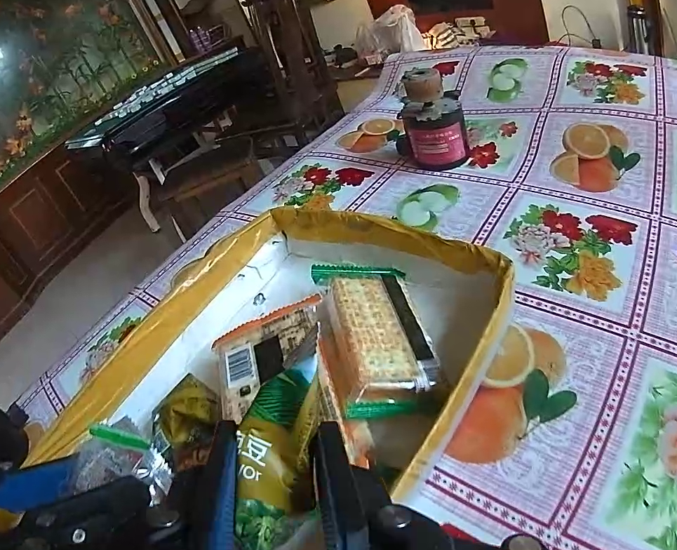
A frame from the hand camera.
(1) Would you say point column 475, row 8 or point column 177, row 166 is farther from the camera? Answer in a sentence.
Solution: It's point column 475, row 8.
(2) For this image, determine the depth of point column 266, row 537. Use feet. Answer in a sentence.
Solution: Its depth is about 0.3 feet.
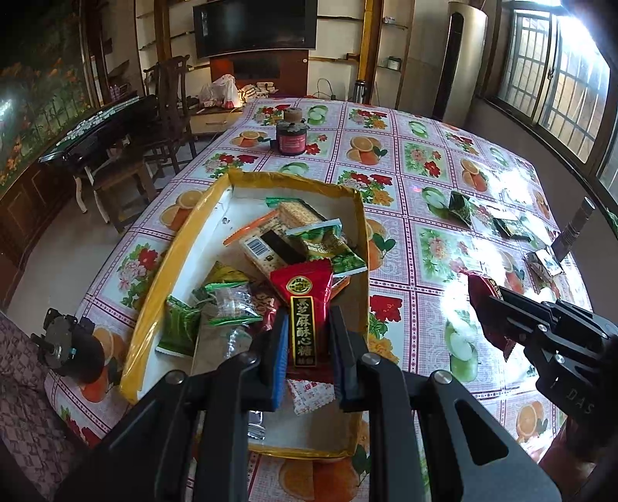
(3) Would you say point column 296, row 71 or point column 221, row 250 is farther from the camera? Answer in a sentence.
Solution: It's point column 296, row 71.
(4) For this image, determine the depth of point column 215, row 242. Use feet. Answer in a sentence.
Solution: Its depth is about 0.9 feet.
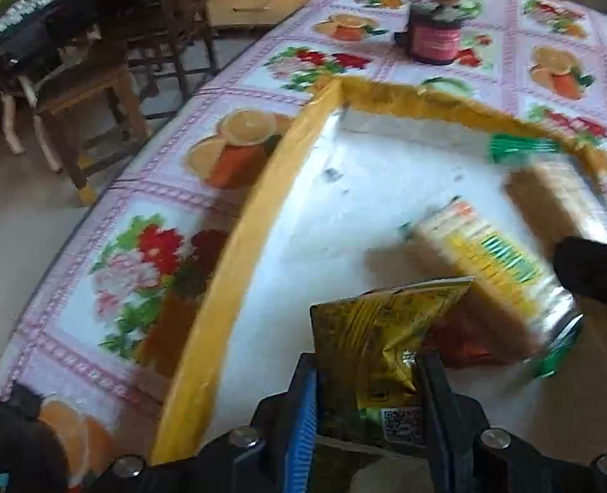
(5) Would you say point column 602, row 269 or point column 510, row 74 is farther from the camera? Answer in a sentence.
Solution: It's point column 510, row 74.
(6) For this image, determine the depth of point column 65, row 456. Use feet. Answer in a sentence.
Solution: Its depth is about 0.5 feet.
